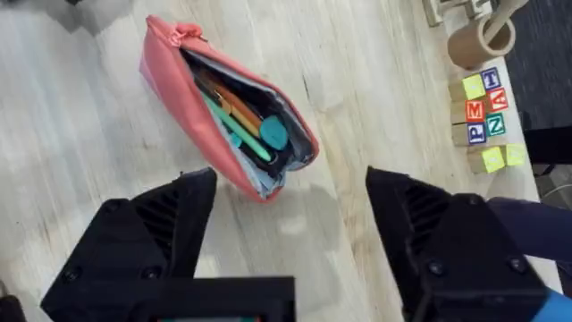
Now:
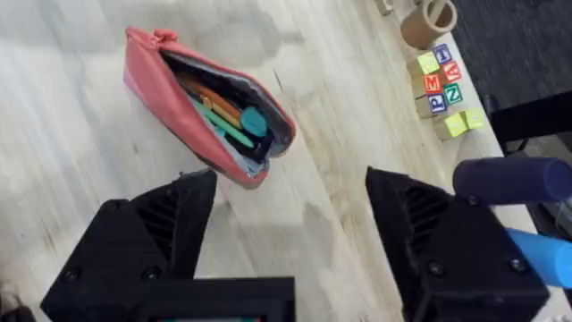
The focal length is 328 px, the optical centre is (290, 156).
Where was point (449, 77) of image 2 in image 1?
[494, 105]
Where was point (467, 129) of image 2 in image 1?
[505, 165]
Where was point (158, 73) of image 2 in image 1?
[176, 72]
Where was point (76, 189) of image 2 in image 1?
[78, 180]
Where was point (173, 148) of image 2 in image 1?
[185, 148]
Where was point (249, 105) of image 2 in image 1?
[272, 113]
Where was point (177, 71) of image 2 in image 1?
[197, 68]
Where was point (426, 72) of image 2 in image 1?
[470, 97]
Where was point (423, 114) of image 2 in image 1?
[458, 141]
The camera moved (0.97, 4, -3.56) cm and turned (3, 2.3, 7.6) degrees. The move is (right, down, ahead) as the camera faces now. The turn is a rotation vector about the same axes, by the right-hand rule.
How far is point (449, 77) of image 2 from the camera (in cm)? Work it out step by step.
Match in image 1: (494, 105)
Lens distortion: small
Without the rotation = (494, 105) rotated by (-3, -2.3, -7.6) degrees = (467, 99)
Shift in y = 99 - 77 = 22 px
Pixels from centre = 99 - 156 = -57 px
Depth = (focal length × move down - pixels from centre × move ahead) / shift = (328 × 4 - (-57) × (-3.56)) / 22 = (1312 - 202.92) / 22 = 1109.08 / 22 = 50.4 cm
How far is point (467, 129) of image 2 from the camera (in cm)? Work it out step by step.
Match in image 1: (505, 165)
Lens distortion: small
Without the rotation = (505, 165) rotated by (-3, -2.3, -7.6) degrees = (487, 155)
Shift in y = 155 - 129 = 26 px
Pixels from centre = 155 - 156 = -1 px
Depth = (focal length × move down - pixels from centre × move ahead) / shift = (328 × 4 - (-1) × (-3.56)) / 26 = (1312 - 3.56) / 26 = 1308.44 / 26 = 50.3 cm
